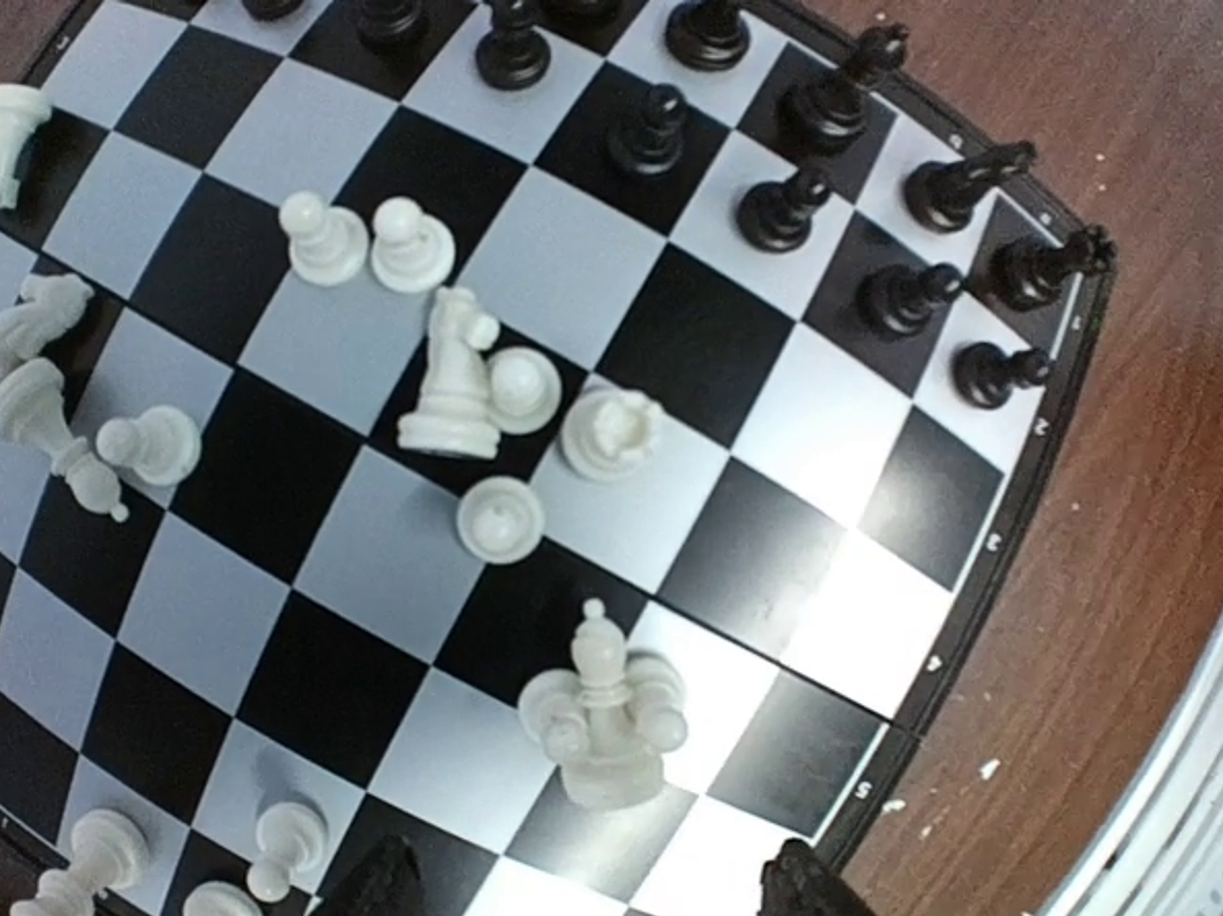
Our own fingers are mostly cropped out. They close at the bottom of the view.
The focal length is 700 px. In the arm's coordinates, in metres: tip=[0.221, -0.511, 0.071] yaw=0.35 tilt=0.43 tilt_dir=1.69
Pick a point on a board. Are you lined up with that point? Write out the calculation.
Board: at (285, 630)
Spot straight below the gripper: (579, 809)
Gap right in the image ≈ -0.057 m
Gap up in the image ≈ 0.029 m
Image right, in the arm's axes = (cos(yaw), sin(yaw)) = (cos(0.35), sin(0.35)) = (0.939, 0.343)
Image up, in the arm's axes = (-sin(yaw), cos(yaw)) = (-0.343, 0.939)
Move = gap right · image right + gap up · image up = -0.057 · (0.939, 0.343) + 0.029 · (-0.343, 0.939) = (-0.063, 0.008) m
Target = tip + move = (0.221, -0.511) + (-0.063, 0.008) = (0.158, -0.503) m
Length of the move = √((-0.063)² + 0.008²) = 0.064 m
Lined up (within 0.02 m)? 0.064 ≥ 0.02, so no
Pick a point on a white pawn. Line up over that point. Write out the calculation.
White pawn: at (326, 236)
Spot straight below the gripper: (579, 809)
Gap right in the image ≈ -0.046 m
Gap up in the image ≈ 0.102 m
Image right, in the arm's axes = (cos(yaw), sin(yaw)) = (cos(0.35), sin(0.35)) = (0.939, 0.343)
Image up, in the arm's axes = (-sin(yaw), cos(yaw)) = (-0.343, 0.939)
Move = gap right · image right + gap up · image up = -0.046 · (0.939, 0.343) + 0.102 · (-0.343, 0.939) = (-0.078, 0.080) m
Target = tip + move = (0.221, -0.511) + (-0.078, 0.080) = (0.143, -0.431) m
Length of the move = √((-0.078)² + 0.080²) = 0.112 m
Lined up before the move (within 0.02 m)? 0.112 ≥ 0.02, so no
